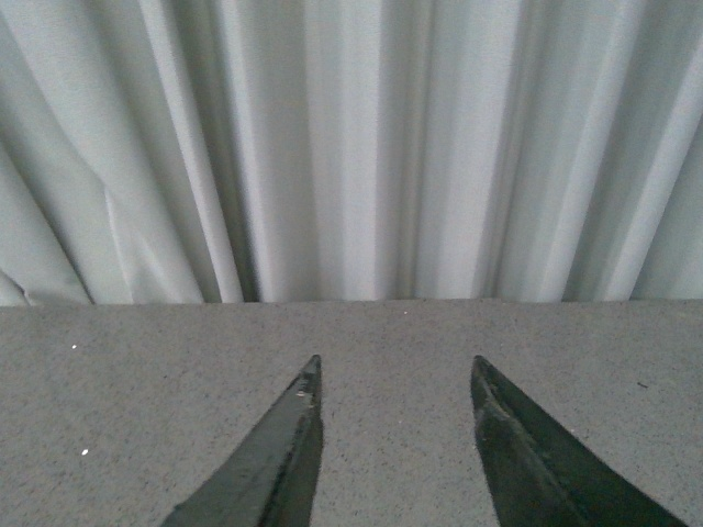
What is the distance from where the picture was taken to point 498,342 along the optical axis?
0.53 metres

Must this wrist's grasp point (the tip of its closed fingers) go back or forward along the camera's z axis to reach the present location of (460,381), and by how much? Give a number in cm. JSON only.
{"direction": "forward", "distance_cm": 36.9}

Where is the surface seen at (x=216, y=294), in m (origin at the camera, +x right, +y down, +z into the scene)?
(-0.196, 0.038, 0.635)

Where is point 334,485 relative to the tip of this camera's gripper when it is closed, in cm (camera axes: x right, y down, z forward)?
(-2.3, 16.2, 26.8)

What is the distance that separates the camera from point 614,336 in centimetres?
53.3

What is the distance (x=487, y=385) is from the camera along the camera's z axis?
0.09 meters

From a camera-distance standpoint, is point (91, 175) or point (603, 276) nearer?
point (91, 175)

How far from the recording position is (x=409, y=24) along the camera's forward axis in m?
0.46

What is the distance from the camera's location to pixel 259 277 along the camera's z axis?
610 millimetres

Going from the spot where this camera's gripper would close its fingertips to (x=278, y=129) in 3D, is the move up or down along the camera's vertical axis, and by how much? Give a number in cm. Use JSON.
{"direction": "up", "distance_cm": 18.3}

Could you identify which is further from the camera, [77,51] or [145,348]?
[145,348]

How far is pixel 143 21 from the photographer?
17.12 inches

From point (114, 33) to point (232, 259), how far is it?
11.15 inches

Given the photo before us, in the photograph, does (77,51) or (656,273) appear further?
(656,273)

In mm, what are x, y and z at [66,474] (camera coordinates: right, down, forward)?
(-250, 181, 380)

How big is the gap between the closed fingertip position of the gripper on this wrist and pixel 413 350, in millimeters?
425

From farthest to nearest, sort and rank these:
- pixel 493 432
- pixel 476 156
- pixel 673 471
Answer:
pixel 476 156
pixel 673 471
pixel 493 432

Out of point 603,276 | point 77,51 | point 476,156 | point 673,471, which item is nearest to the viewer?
point 673,471

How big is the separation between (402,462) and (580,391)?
21.2 cm

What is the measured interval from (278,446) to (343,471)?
0.34 m

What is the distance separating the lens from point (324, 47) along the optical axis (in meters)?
0.47

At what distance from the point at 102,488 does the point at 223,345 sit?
0.627 ft

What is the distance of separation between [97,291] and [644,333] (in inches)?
28.54

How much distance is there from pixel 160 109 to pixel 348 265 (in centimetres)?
29.9

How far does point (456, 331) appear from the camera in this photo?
0.54 meters

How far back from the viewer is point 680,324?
55.0 cm

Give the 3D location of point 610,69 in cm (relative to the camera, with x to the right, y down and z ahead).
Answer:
(26.6, -20.5, 44.6)
